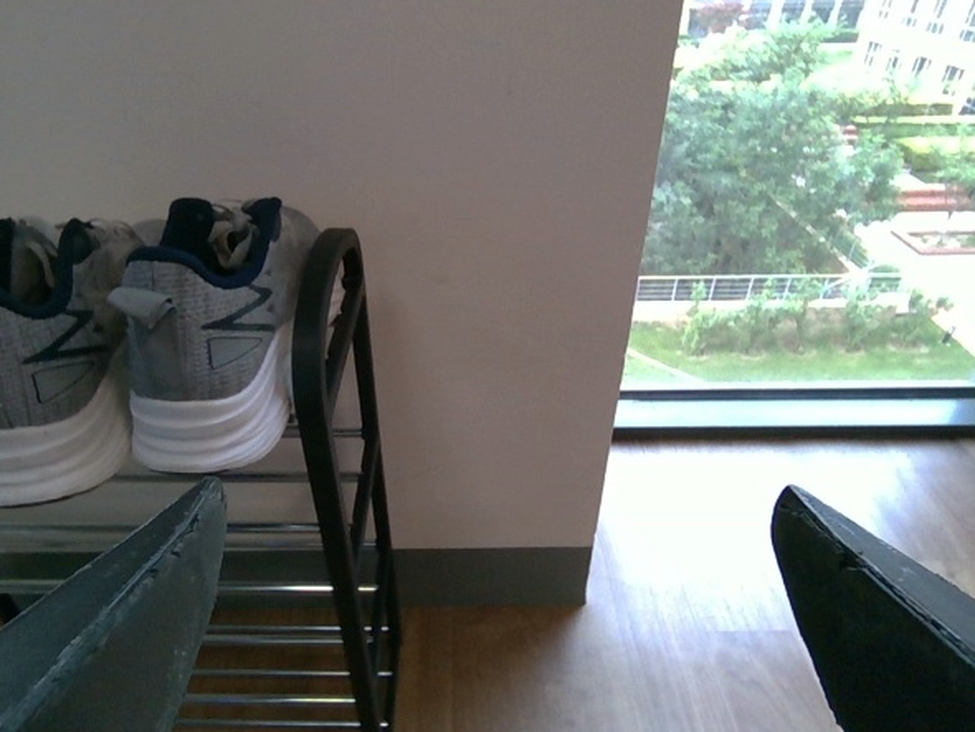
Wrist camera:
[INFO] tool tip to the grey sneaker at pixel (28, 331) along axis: 20.2 centimetres.
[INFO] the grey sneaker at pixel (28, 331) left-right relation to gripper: Left.
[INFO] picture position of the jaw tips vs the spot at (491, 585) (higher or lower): Higher.
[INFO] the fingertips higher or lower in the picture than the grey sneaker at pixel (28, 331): Lower.
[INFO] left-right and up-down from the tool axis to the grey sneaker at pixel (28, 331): 21.1 centimetres left; 7.9 centimetres down.
